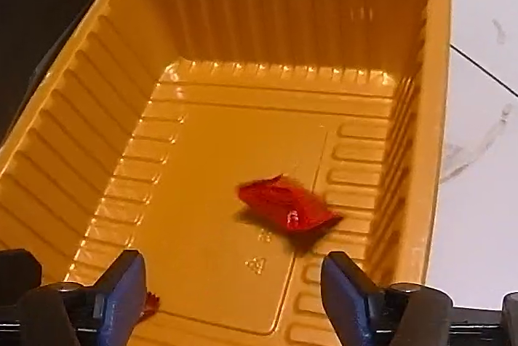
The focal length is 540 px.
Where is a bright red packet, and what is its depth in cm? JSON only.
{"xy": [292, 208], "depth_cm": 26.4}
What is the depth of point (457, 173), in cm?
27.4
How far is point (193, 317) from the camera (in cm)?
25.8
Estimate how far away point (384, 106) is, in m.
0.311
